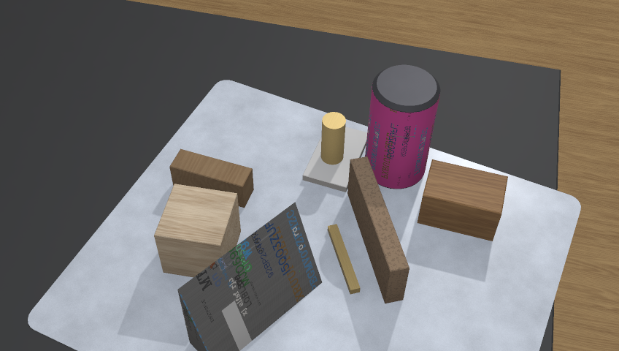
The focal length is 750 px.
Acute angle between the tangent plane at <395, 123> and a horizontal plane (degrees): 90
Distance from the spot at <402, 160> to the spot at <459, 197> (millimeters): 69
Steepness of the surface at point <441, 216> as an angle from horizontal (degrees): 90
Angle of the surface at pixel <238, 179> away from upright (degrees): 90
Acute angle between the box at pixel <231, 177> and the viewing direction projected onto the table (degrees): 72
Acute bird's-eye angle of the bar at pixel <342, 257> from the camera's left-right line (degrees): 75
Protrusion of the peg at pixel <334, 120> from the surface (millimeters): 55
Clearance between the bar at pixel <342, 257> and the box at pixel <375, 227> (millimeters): 19
